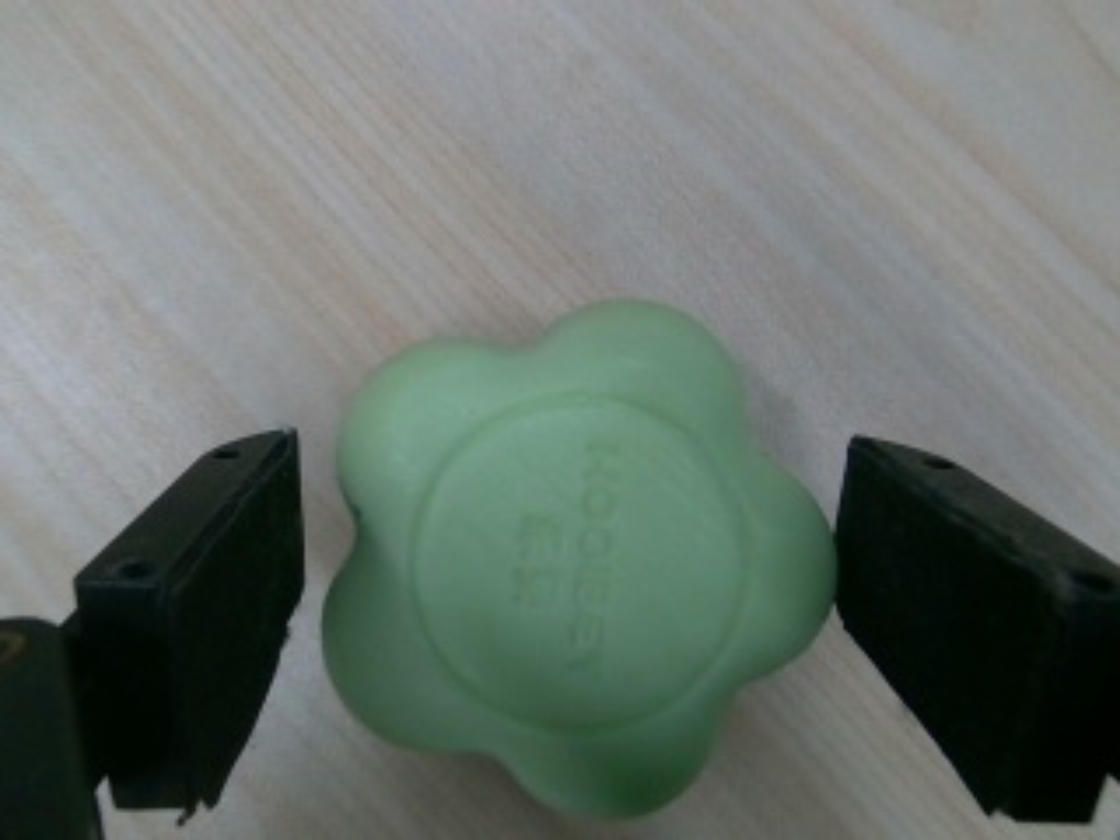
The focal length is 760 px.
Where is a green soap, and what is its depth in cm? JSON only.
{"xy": [582, 582], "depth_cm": 8.7}
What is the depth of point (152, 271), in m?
0.122
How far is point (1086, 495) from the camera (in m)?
0.126
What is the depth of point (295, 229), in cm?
12.3
